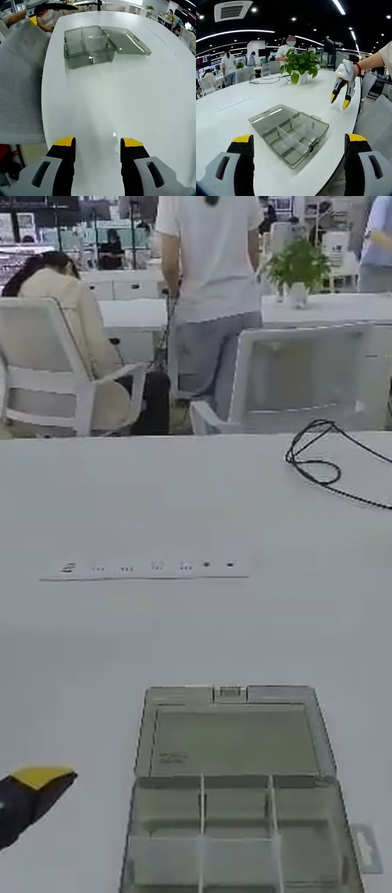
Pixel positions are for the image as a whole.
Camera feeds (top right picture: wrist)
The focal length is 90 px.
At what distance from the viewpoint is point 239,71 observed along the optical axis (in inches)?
56.09

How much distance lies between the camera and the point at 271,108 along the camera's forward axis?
0.350 meters

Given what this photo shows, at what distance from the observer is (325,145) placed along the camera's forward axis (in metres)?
0.215

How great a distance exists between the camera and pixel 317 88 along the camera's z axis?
0.655 meters

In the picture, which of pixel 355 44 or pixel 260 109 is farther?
pixel 355 44

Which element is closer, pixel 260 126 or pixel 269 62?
pixel 260 126

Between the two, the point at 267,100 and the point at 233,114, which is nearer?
the point at 233,114

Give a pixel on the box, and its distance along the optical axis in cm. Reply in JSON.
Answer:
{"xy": [288, 129], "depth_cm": 27.6}

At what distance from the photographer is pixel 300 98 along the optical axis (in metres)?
0.509

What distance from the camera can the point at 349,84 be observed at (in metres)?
0.302

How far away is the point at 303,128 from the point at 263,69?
9.268 ft

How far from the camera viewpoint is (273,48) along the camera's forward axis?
485.5 centimetres

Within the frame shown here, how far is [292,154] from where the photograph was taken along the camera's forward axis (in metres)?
0.196

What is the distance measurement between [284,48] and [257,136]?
1.726 meters

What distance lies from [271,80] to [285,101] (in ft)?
1.847

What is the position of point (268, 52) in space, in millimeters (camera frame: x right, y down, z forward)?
(-1193, -2131, 3495)

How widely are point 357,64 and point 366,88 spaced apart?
0.949m

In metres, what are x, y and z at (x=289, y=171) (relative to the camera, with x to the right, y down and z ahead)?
(-0.014, 0.175, 0.150)
